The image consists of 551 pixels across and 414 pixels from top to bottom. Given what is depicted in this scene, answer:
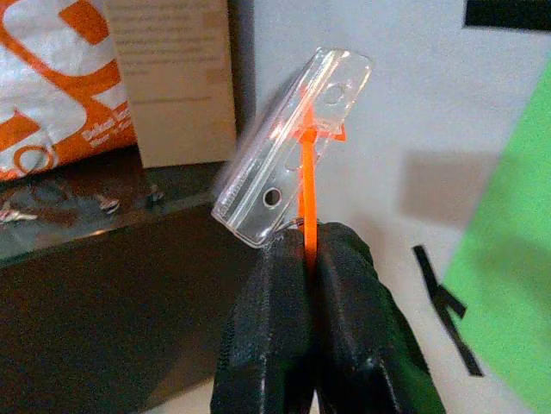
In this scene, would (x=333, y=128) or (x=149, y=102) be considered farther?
(x=149, y=102)

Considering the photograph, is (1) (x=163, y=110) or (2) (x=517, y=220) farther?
(1) (x=163, y=110)

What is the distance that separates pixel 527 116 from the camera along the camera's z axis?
23.0cm

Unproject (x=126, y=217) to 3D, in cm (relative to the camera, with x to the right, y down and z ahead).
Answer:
(-21.5, 2.0, 51.1)

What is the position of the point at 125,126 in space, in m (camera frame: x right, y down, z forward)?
(-0.261, -0.135, 0.613)

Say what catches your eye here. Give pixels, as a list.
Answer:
- clear plastic key tag (293,147)
- orange strap (307,203)

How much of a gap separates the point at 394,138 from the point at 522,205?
0.13m

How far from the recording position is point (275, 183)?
0.379ft

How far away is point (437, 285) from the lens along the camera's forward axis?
334 mm

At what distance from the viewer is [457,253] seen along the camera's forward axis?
0.31m

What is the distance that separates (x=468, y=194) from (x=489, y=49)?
10.7 cm

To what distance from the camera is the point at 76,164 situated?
621 mm

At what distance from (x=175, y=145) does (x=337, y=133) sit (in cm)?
51.6

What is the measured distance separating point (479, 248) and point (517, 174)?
0.07m

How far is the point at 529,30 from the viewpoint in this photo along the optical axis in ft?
0.72

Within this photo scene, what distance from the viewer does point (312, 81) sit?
4.40 inches

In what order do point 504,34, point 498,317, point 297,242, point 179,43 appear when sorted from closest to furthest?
point 297,242
point 504,34
point 498,317
point 179,43

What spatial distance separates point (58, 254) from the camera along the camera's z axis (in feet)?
1.54
